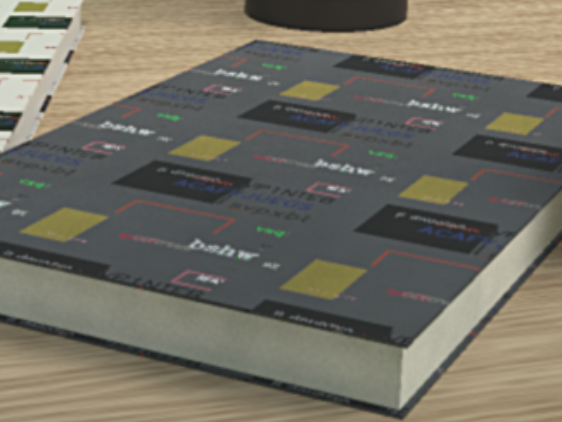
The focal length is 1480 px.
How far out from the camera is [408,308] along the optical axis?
298 mm

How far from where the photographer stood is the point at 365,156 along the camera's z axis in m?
0.39

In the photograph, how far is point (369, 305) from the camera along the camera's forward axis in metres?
0.30

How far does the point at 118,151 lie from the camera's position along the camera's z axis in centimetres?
38.7

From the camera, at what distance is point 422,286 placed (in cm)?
30.9

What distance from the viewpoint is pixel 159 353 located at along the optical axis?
0.31 m

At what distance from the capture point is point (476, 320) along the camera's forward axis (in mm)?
327

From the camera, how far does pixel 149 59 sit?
539 millimetres
